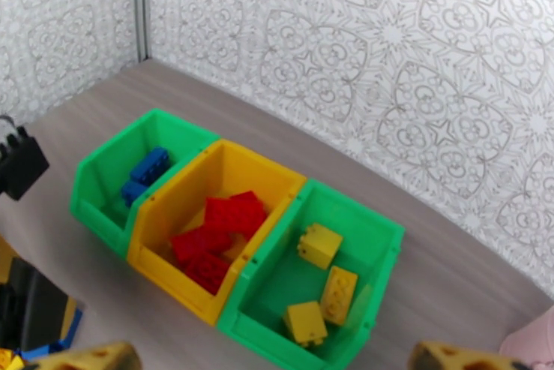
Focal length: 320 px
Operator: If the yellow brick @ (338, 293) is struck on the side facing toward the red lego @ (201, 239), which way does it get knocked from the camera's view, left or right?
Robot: Right.
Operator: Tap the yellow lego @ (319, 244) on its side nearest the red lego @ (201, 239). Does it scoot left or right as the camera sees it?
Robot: Right.
